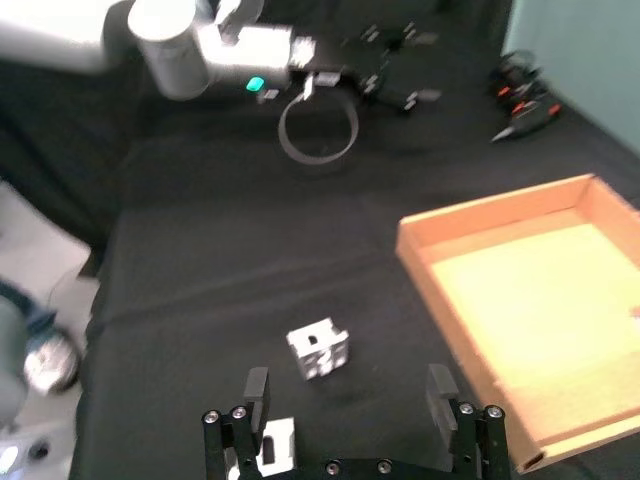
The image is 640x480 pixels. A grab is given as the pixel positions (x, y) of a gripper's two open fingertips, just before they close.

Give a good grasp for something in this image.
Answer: [[321, 332], [324, 399]]

